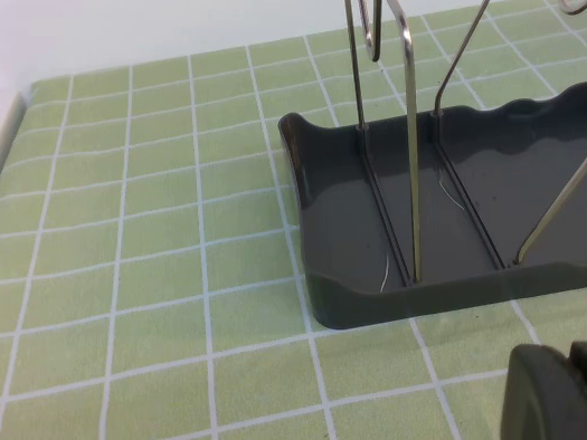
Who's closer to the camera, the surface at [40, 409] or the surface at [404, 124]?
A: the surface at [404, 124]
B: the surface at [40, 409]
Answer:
B
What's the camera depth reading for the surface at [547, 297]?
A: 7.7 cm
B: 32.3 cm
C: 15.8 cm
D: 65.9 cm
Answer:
B
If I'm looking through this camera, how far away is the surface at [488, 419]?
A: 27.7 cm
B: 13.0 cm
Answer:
A
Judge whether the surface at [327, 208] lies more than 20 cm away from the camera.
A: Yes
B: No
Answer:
A
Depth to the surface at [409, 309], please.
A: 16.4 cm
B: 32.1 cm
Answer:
B
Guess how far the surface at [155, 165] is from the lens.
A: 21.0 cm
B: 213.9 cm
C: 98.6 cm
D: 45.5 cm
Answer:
D
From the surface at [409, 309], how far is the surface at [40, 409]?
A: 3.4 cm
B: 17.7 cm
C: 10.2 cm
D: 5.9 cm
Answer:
B
